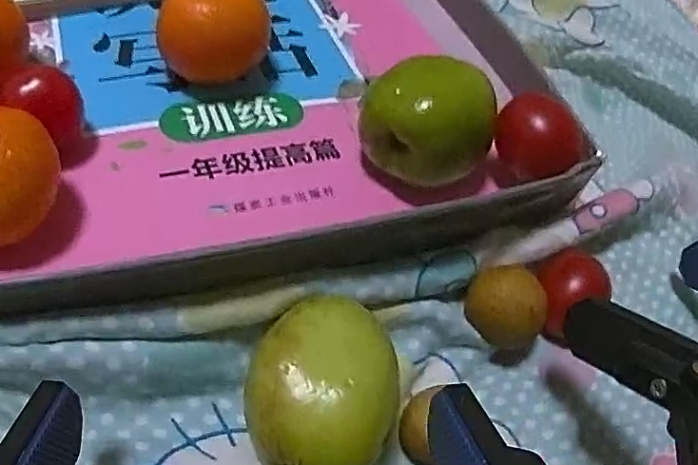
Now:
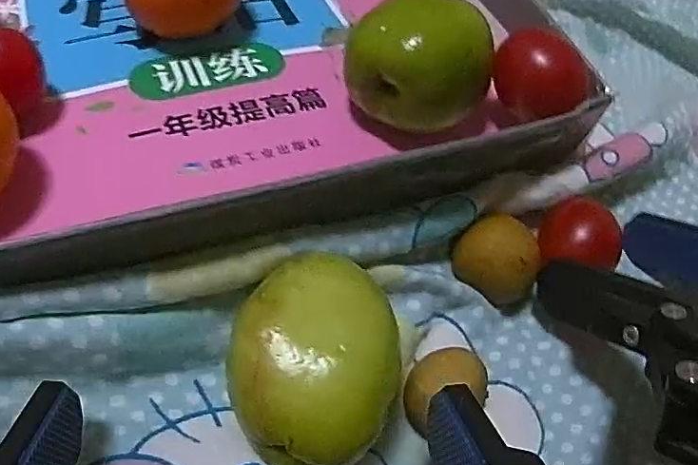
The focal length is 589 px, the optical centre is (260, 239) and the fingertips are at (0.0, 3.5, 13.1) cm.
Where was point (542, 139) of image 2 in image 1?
[536, 197]
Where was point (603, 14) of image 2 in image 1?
[600, 73]
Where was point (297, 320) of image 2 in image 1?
[310, 354]
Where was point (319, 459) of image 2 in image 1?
out of view
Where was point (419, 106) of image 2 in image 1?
[427, 164]
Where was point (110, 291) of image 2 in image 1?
[145, 320]
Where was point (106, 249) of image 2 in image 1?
[142, 283]
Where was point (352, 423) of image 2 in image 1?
[354, 447]
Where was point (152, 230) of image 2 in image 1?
[185, 268]
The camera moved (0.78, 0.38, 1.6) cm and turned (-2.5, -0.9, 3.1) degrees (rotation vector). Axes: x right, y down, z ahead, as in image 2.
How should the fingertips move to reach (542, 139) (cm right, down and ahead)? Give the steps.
Same point in image 1: (536, 197)
Lens distortion: too large to triangulate
Estimated depth ≈ 15.5 cm
Right of the camera ≈ 8.2 cm
Down from the camera ≈ -2.9 cm
From the fingertips = (right, down, depth) - fingertips = (8.2, -2.9, 15.5) - (0.0, 3.5, 13.1) = (8.2, -6.4, 2.4) cm
Between the fingers? no
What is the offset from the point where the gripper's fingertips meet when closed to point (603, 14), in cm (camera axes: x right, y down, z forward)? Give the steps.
Same point in image 1: (600, 73)
Lens distortion: too large to triangulate
Estimated depth ≈ 24.7 cm
Right of the camera ≈ 17.5 cm
Down from the camera ≈ -11.4 cm
From the fingertips = (right, down, depth) - fingertips = (17.5, -11.4, 24.7) - (0.0, 3.5, 13.1) = (17.5, -14.9, 11.6) cm
Between the fingers? no
